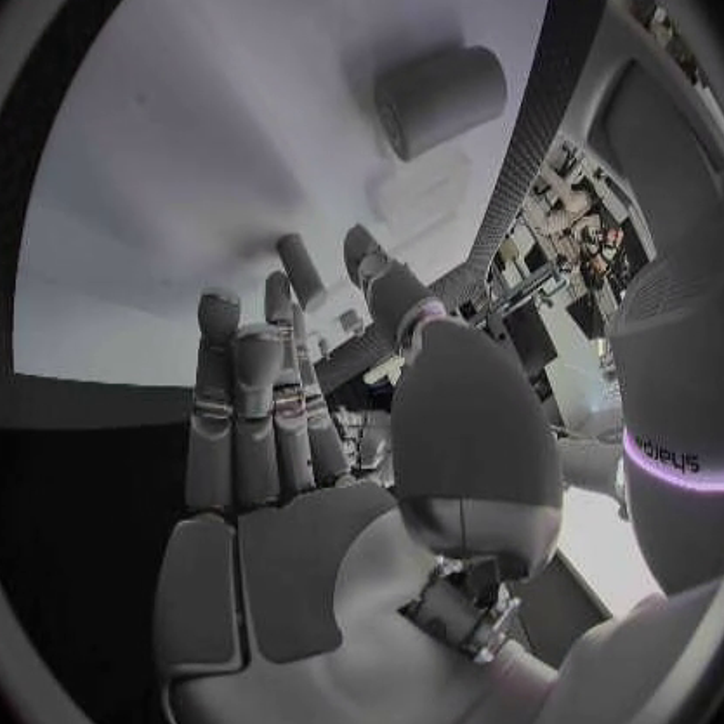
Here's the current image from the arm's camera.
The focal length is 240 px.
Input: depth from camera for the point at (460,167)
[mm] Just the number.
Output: 151
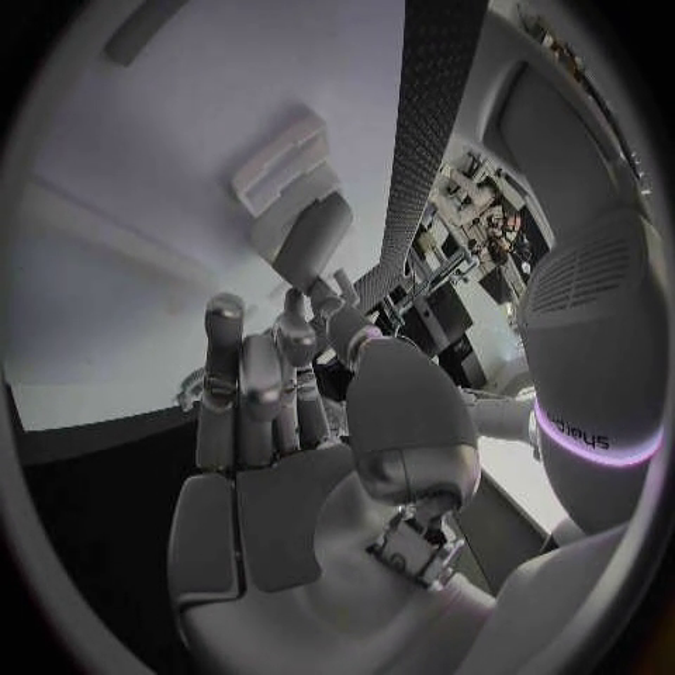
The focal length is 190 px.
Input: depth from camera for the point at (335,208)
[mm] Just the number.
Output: 110
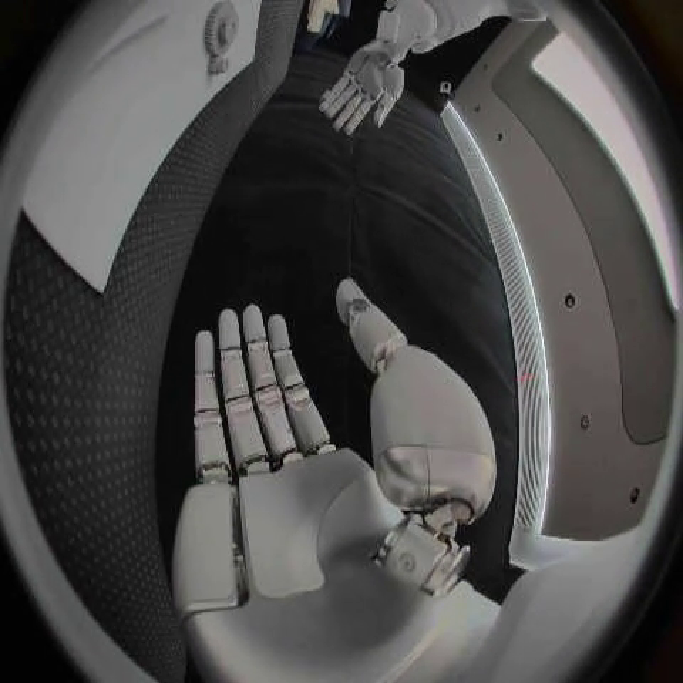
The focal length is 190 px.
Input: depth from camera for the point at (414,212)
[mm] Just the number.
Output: 898
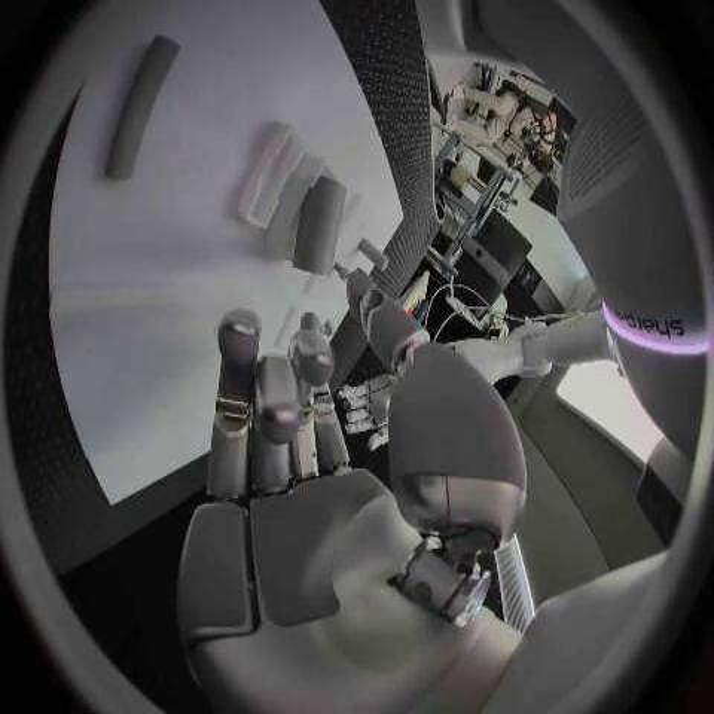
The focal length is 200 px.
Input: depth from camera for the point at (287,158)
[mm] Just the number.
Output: 103
